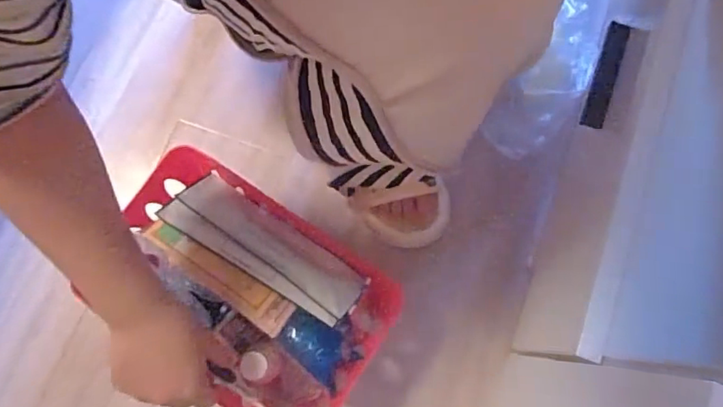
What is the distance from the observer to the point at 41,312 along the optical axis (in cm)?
67.5

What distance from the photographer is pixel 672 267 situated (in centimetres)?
37.7

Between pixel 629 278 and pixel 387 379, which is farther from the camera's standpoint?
pixel 387 379

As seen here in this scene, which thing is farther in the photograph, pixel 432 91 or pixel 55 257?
pixel 55 257

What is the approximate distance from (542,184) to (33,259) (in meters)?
0.666

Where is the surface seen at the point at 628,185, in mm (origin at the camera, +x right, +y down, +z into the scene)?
(208, -14, 415)

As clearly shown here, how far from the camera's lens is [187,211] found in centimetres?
58.9

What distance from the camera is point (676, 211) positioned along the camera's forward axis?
39.0 centimetres

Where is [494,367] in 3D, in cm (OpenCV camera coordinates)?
(16.2, 20.0, 64.9)

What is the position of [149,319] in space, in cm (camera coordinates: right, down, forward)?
(-17.8, 9.8, 44.7)

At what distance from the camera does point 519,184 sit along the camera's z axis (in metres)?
0.688

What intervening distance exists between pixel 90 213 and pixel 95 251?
31 millimetres

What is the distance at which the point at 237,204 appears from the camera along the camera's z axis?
1.984ft

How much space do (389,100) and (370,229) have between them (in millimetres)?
392

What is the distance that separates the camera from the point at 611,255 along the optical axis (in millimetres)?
404

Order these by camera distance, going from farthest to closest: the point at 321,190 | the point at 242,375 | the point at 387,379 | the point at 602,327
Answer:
1. the point at 321,190
2. the point at 387,379
3. the point at 242,375
4. the point at 602,327

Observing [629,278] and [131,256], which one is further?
[131,256]

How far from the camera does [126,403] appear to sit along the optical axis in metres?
0.643

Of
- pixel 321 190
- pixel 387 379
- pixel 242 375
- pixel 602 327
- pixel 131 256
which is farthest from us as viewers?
pixel 321 190

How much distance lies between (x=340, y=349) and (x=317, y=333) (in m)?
0.030

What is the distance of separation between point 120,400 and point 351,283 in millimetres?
328

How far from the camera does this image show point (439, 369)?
0.662m

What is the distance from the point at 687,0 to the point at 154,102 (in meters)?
0.657
